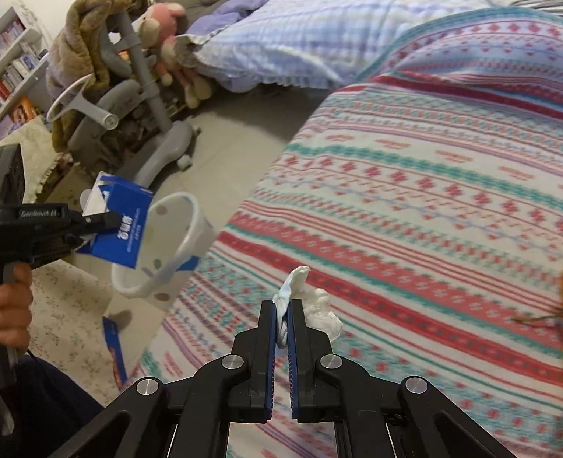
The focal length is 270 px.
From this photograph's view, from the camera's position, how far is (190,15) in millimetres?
1107

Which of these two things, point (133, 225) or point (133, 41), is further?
point (133, 41)

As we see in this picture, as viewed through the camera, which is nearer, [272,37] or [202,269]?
[202,269]

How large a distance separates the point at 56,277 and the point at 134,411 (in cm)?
69.2

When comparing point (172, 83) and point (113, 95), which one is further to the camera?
point (172, 83)

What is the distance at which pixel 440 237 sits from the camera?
0.604 feet

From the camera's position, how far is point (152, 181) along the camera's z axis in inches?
41.18

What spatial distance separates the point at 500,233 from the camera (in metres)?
0.160

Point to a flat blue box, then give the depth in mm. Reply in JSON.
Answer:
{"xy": [124, 229], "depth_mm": 248}

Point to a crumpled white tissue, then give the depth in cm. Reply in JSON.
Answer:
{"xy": [320, 310], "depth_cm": 11.4}

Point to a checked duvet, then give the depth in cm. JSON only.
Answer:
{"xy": [318, 30], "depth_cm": 46.3}

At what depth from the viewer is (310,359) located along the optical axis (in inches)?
2.71

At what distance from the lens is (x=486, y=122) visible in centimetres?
21.8

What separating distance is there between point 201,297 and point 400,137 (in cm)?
26.0

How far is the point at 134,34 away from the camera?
2.752 ft

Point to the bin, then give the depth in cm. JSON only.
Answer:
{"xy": [193, 221], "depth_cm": 33.1}

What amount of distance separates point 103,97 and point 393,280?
1063 millimetres

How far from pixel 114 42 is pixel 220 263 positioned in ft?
4.063

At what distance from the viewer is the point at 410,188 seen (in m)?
0.219

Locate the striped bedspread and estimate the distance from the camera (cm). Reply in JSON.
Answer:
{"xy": [429, 192], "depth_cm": 20.9}

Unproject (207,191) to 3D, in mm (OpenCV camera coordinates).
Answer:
(-252, -129, 906)

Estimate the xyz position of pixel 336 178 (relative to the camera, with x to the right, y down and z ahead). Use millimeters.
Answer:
(54, -49, 263)
